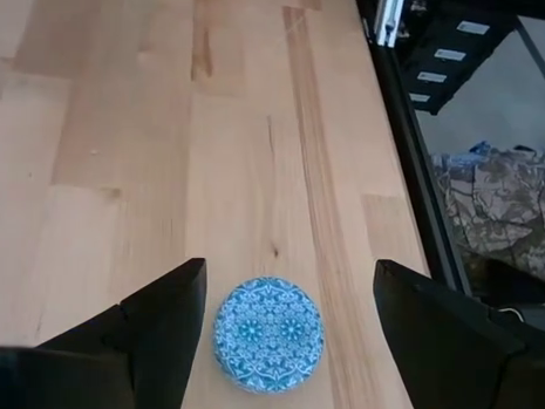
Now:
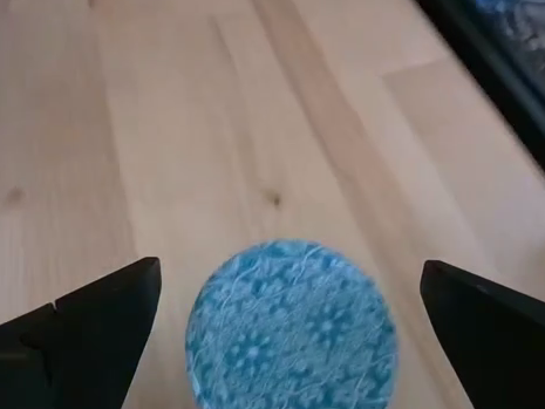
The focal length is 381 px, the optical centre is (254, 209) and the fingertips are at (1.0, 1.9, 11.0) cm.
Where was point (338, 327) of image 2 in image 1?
[296, 331]
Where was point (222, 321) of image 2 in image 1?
[240, 310]
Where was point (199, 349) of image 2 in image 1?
[225, 320]
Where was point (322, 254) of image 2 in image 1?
[299, 293]
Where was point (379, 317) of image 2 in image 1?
[317, 333]
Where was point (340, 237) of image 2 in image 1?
[308, 286]
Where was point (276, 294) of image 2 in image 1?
[269, 306]
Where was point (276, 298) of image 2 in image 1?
[269, 307]
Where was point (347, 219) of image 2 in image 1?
[314, 276]
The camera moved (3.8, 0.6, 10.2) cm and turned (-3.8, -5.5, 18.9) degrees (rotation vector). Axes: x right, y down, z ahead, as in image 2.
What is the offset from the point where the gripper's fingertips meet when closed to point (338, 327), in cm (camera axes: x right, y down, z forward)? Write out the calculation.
Same point in image 1: (296, 331)
Lens distortion: small
With the camera's turn undone = (296, 331) rotated by (3.8, 5.5, -18.9) degrees = (365, 280)
Parallax in y = 280 - 327 = -47 px
Pixels from centre = 280 - 209 = 71 px
Depth = (focal length * move down - pixels from centre * move ahead) / parallax = (381 * 0.6 - 71 * 10.2) / (-47) = (228.6 - 724.2) / (-47) = -495.6 / (-47) = 10.5 cm
Right of the camera = (x - centre x) * depth / focal length = (338 - 254) * 10.5 / 381 = 2.3 cm
Down from the camera = (y - centre y) * depth / focal length = (327 - 209) * 10.5 / 381 = 3.3 cm
Offset = (right, down, depth) - fingertips = (2.3, 3.3, 10.5) - (1.0, 1.9, 11.0) = (1.3, 1.4, -0.5) cm
Between the fingers? maybe
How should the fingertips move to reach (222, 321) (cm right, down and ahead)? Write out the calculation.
Same point in image 1: (240, 310)
Lens distortion: small
With the camera's turn undone = (240, 310) rotated by (3.8, 5.5, -18.9) degrees = (305, 277)
Parallax in x = 305 - 222 = 83 px
Pixels from centre = 305 - 254 = 51 px
Depth = (focal length * move right - pixels from centre * move ahead) / parallax = (381 * 3.8 - 51 * 10.2) / 83 = (1447.8 - 520.2) / 83 = 927.6 / 83 = 11.2 cm
Right of the camera = (x - centre x) * depth / focal length = (222 - 254) * 11.2 / 381 = -0.9 cm
Down from the camera = (y - centre y) * depth / focal length = (321 - 209) * 11.2 / 381 = 3.3 cm
Offset = (right, down, depth) - fingertips = (-0.9, 3.3, 11.2) - (1.0, 1.9, 11.0) = (-1.9, 1.4, 0.2) cm
Between the fingers? maybe
